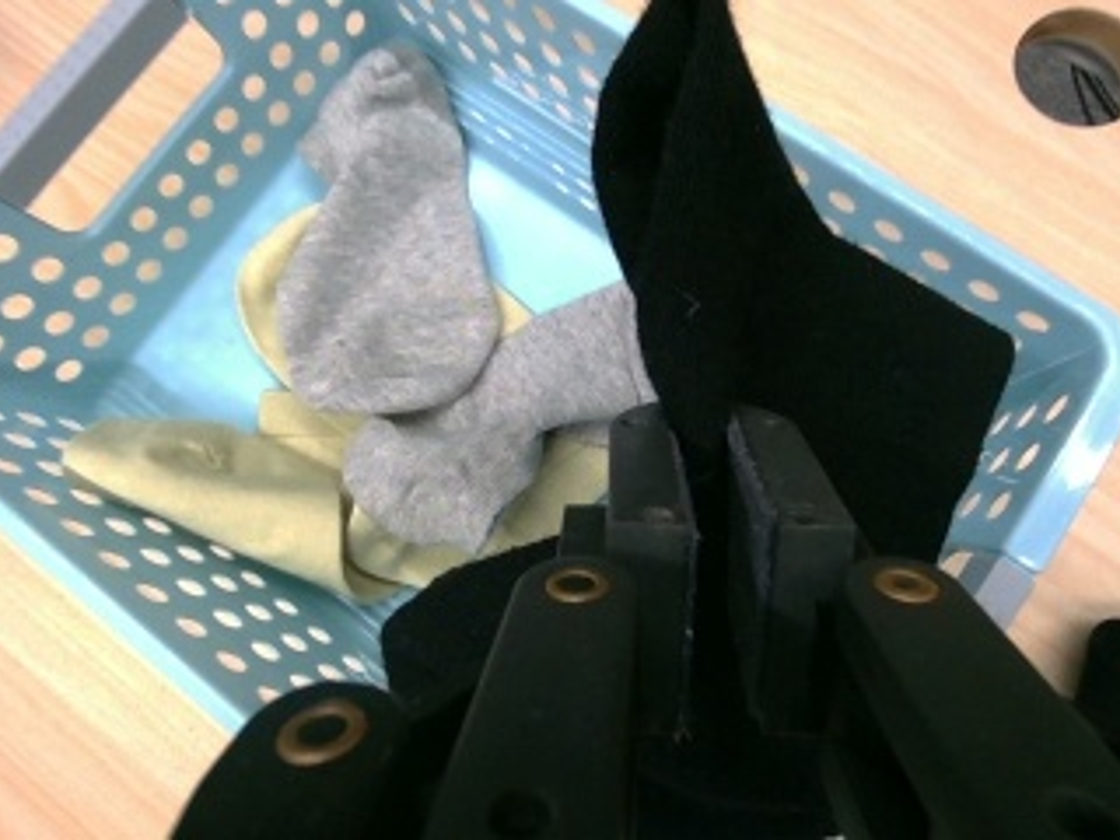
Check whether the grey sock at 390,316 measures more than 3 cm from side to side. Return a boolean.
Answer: True
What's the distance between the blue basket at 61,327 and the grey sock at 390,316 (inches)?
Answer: 4.4 in
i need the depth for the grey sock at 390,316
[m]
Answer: 0.260 m
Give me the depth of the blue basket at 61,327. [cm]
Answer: 25.6 cm
